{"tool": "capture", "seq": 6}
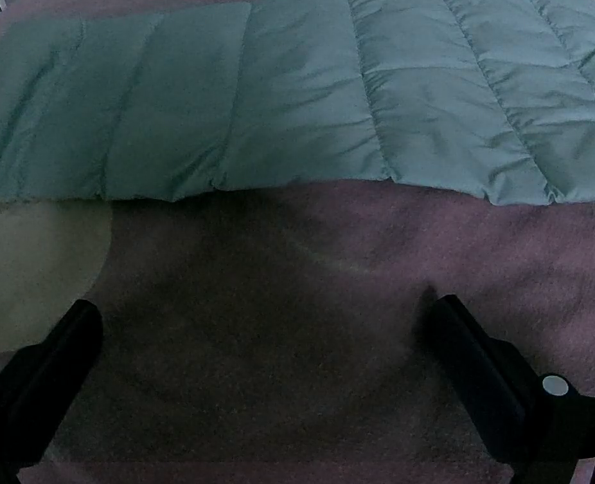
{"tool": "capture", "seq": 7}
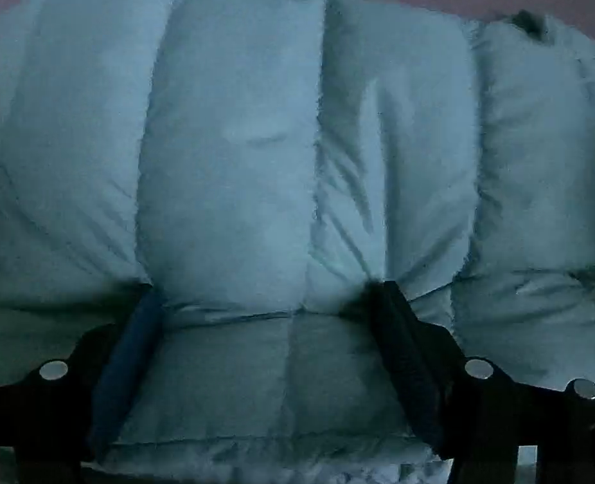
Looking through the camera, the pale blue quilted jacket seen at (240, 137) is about twelve centimetres away.
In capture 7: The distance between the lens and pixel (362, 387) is eleven centimetres.
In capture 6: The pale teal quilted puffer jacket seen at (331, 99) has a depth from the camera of fourteen centimetres.
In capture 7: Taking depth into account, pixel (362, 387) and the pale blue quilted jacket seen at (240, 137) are eight centimetres apart.
